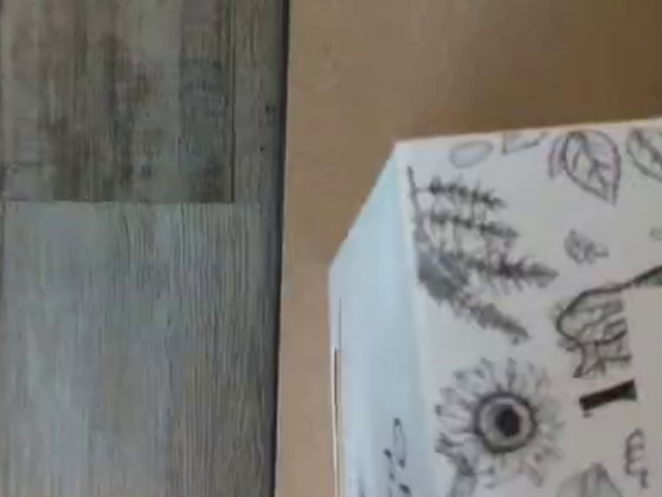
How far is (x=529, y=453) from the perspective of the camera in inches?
4.78

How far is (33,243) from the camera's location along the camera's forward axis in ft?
1.225

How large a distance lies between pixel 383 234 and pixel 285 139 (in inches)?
6.90

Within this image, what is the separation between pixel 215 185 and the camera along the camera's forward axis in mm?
381

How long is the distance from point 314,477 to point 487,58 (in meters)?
0.136

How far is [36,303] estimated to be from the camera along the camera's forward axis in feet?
1.217

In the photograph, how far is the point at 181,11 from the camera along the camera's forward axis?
387 millimetres

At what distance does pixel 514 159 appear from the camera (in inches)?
4.98

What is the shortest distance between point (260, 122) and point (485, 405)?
0.274 m

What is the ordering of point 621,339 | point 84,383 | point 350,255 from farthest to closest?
1. point 84,383
2. point 350,255
3. point 621,339

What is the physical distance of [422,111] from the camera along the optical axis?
1.026ft

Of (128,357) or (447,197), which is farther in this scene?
(128,357)

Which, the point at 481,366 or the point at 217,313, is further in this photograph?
the point at 217,313

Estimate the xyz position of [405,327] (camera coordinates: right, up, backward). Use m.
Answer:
(0.010, -0.010, -0.132)

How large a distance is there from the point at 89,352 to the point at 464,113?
160 mm

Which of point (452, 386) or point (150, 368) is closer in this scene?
point (452, 386)

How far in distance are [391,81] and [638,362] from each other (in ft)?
0.665

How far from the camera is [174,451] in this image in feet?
1.212

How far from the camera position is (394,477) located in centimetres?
14.7

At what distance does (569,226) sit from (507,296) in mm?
11

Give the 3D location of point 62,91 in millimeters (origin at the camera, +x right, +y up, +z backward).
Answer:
(-99, 58, -380)

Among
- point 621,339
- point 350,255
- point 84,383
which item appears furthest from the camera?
point 84,383

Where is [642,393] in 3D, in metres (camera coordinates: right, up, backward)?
(0.037, -0.017, -0.122)
